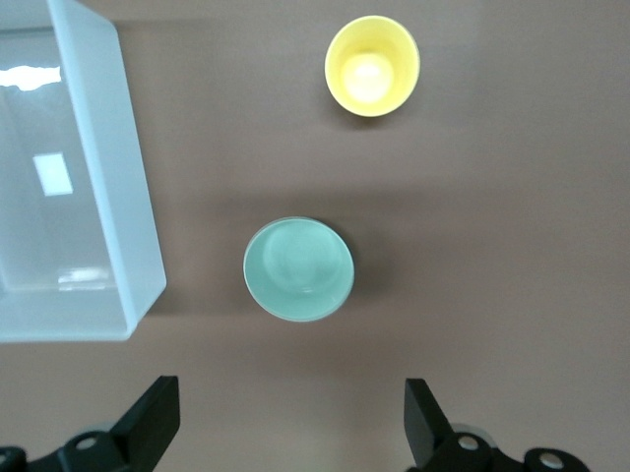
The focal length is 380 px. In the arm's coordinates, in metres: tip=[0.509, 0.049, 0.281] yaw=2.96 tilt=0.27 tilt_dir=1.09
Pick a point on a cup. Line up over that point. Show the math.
Cup: at (372, 56)
Where the gripper would land: (328, 209)
Error right in the picture ≈ 0.046 m
Error up in the picture ≈ 0.159 m
Picture right, in the arm's axes = (cos(yaw), sin(yaw)) = (cos(2.96), sin(2.96)) = (-0.984, 0.181)
Picture up, in the arm's axes = (-sin(yaw), cos(yaw)) = (-0.181, -0.984)
Move = error right · picture right + error up · picture up = 0.046 · (-0.984, 0.181) + 0.159 · (-0.181, -0.984) = (-0.074, -0.148) m
Goal = tip + move = (0.509, 0.049) + (-0.074, -0.148) = (0.435, -0.099) m
Distance to move = √((-0.074)² + (-0.148)²) = 0.165 m
Lined up to begin with (within 0.02 m)? 0.165 ≥ 0.02, so no
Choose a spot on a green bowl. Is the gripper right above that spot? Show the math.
Green bowl: at (298, 267)
Where the gripper would land: (328, 209)
Error right in the picture ≈ -0.037 m
Error up in the picture ≈ -0.072 m
Picture right, in the arm's axes = (cos(yaw), sin(yaw)) = (cos(2.96), sin(2.96)) = (-0.984, 0.181)
Picture up, in the arm's axes = (-sin(yaw), cos(yaw)) = (-0.181, -0.984)
Move = error right · picture right + error up · picture up = -0.037 · (-0.984, 0.181) + (-0.072) · (-0.181, -0.984) = (0.049, 0.064) m
Goal = tip + move = (0.509, 0.049) + (0.049, 0.064) = (0.558, 0.113) m
Distance to move = √(0.049² + 0.064²) = 0.081 m
Lined up (within 0.02 m)? 0.081 ≥ 0.02, so no
